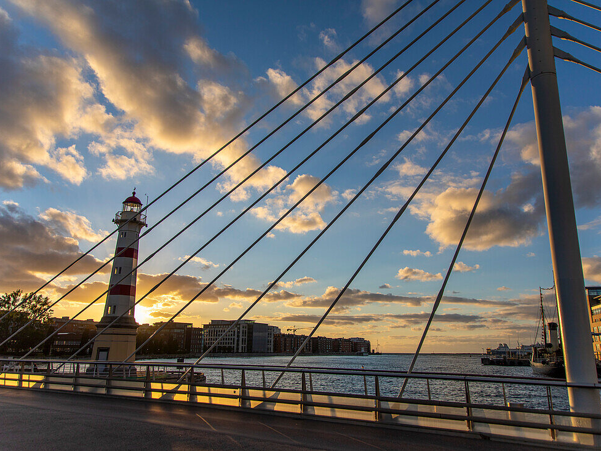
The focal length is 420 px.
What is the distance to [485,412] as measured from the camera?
22.5ft

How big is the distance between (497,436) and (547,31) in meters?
7.85

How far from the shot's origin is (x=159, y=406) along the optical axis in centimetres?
1048

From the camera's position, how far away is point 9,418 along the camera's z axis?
8.62 meters

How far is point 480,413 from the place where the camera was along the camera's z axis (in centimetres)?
687

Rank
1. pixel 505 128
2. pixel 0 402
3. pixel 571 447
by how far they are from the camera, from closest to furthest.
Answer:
pixel 571 447 → pixel 505 128 → pixel 0 402

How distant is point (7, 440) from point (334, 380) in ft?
151

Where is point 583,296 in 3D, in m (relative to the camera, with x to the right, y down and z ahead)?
(4.90, 1.24, 7.07)

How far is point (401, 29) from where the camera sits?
11684 mm

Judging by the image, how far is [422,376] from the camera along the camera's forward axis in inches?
288

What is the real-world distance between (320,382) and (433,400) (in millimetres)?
43682

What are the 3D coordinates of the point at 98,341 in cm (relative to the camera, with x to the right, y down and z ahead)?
(-1532, 880, 3197)

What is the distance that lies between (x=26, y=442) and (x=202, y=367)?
4185 mm

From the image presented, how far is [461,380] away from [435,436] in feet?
3.35

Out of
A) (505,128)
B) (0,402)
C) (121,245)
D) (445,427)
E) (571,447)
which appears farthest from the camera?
(121,245)

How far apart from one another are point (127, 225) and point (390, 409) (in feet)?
109

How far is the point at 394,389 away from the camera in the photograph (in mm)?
32975

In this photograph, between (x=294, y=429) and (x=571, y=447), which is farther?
(x=294, y=429)

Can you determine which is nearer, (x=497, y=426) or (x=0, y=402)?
(x=497, y=426)

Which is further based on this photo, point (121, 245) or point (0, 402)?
point (121, 245)

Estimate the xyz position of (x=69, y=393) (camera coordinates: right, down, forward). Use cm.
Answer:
(-736, 536, 1342)

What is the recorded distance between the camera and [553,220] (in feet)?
24.5

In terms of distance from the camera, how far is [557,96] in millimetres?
8065
